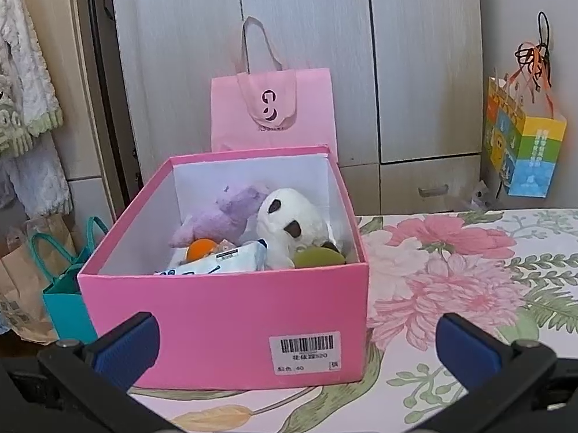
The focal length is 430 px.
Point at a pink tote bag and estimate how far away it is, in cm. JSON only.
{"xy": [280, 108], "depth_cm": 106.6}
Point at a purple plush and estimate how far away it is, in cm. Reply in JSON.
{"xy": [222, 222], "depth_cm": 47.5}
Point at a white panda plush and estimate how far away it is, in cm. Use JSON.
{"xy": [289, 222], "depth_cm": 45.9}
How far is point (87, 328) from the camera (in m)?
1.024
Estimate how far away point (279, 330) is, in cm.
28.9
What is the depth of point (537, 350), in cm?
8.7
